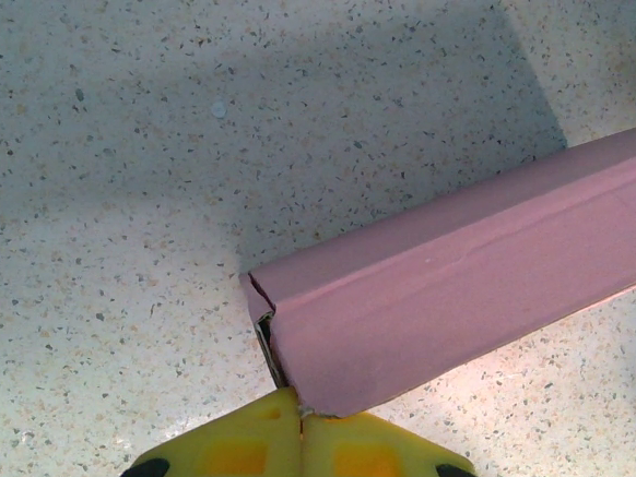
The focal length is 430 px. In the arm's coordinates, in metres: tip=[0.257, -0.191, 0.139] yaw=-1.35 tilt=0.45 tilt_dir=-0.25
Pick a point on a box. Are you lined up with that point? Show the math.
Box: pixel (460, 295)
Going straight down, the gripper lands at: (249, 309)
Offset right in the image ≈ 0.034 m
Offset up in the image ≈ 0.027 m
Image right, in the arm's axes = (cos(yaw), sin(yaw)) = (cos(-1.35), sin(-1.35)) = (0.219, -0.976)
Image up, in the arm's axes = (-sin(yaw), cos(yaw)) = (0.976, 0.219)
Move = offset right * image right + offset up * image up = 0.034 * (0.219, -0.976) + 0.027 * (0.976, 0.219) = (0.034, -0.027) m
New position = tip + move = (0.257, -0.191) + (0.034, -0.027) = (0.291, -0.218) m
Length of the move = sqrt(0.034^2 + (-0.027)^2) = 0.043 m
Lined up (within 0.02 m)? 0.043 >= 0.02, so no
